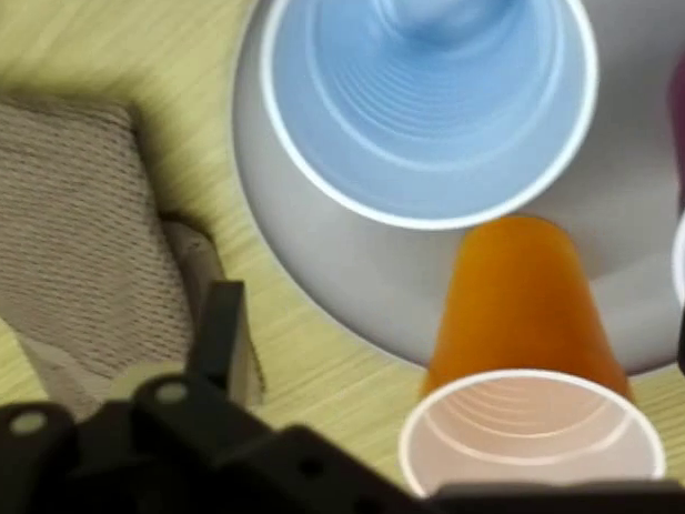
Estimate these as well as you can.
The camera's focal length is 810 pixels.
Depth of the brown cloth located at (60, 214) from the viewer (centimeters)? 37.7 cm
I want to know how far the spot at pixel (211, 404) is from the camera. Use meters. 0.109 m
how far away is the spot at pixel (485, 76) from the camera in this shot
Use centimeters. 30.5 cm
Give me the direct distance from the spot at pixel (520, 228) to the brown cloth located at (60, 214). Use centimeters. 21.3 cm
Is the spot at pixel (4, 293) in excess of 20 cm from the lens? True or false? true
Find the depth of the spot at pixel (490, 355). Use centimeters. 28.6 cm
